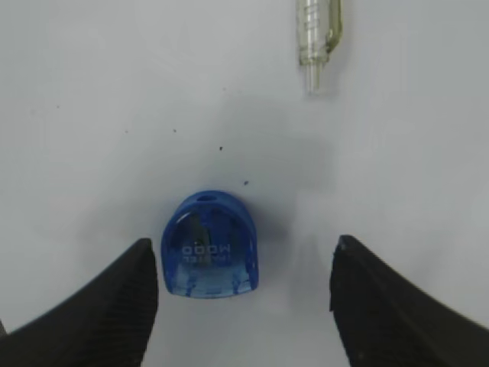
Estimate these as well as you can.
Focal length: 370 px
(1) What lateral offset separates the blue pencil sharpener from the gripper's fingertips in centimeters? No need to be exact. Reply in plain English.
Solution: To line the gripper up with the blue pencil sharpener, it needs to move 1 cm left.
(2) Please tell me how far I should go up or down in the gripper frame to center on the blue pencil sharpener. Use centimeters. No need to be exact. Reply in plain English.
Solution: The end-effector-frame vertical offset from the gripper line to the blue pencil sharpener comes out to 1 cm down.
